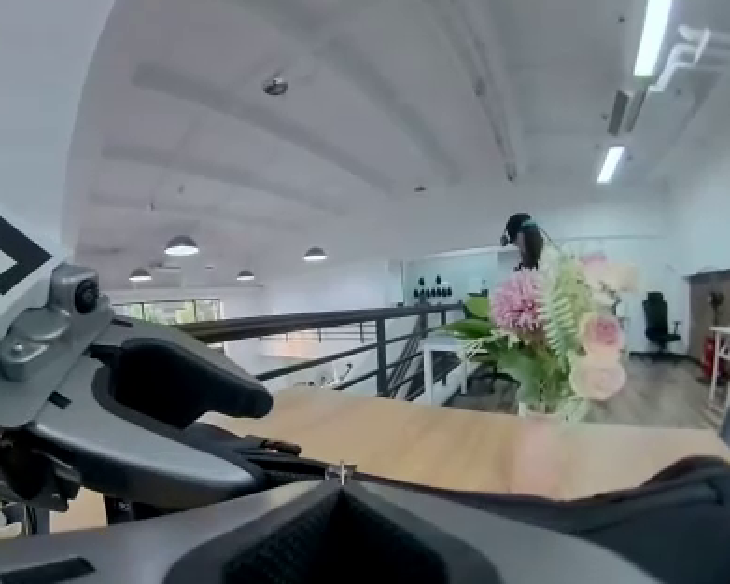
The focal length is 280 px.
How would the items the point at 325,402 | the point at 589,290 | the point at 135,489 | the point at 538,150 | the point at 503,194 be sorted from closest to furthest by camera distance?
the point at 135,489
the point at 589,290
the point at 325,402
the point at 538,150
the point at 503,194

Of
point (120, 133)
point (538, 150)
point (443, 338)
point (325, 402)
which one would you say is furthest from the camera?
point (538, 150)

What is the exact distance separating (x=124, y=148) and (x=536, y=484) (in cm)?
517.6

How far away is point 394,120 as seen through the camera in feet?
12.694

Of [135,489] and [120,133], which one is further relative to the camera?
[120,133]

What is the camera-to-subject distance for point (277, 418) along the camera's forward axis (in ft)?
2.121

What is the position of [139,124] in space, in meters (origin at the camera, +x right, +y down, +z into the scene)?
(-2.821, -2.337, 2.862)

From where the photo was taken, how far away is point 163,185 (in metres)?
4.276

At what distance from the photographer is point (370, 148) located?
4550 mm

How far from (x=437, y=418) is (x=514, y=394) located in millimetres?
2764

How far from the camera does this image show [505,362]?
0.281m

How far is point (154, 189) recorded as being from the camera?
4271 mm

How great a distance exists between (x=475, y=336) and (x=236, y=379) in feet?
0.926

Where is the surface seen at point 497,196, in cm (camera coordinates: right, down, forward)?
(265.9, -197.3, 551.1)

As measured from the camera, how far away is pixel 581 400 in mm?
188

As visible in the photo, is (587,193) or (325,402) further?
(587,193)

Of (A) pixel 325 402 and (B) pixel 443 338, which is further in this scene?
(B) pixel 443 338

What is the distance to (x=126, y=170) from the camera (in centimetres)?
355.0

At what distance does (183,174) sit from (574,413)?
5.517 meters

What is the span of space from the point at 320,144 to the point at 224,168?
1.656m

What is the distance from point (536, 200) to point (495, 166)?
101.2 centimetres

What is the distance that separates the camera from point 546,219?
5.014 metres

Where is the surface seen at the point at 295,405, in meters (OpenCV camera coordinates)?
(-0.198, 0.324, 0.747)
